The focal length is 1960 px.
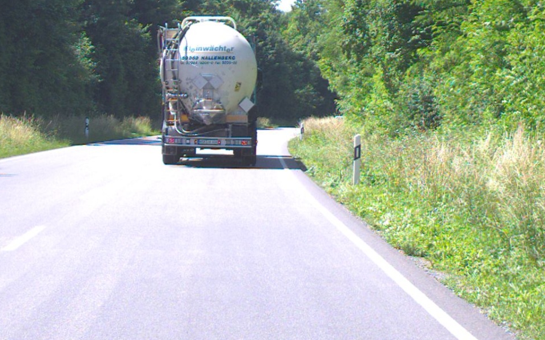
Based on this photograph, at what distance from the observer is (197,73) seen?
162 feet

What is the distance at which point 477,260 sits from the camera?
18.8 metres

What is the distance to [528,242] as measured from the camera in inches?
800

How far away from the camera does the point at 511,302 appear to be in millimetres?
15615

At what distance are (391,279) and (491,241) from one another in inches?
148

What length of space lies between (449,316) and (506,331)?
2.91 ft

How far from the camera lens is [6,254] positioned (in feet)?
64.5

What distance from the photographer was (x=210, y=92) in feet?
162

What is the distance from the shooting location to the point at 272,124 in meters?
51.7

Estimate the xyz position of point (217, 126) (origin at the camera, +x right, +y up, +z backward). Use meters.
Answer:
(-1.38, 1.09, -49.79)

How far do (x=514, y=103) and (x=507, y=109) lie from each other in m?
0.21

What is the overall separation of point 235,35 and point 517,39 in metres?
10.2

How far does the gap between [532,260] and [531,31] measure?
65.7ft

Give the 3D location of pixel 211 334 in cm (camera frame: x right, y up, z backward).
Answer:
(-41, -110, -1320)

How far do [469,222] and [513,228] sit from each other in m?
3.26

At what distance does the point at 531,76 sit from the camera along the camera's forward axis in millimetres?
38476

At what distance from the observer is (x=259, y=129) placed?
49.6 meters

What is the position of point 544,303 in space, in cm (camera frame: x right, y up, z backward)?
(212, -103, -1535)
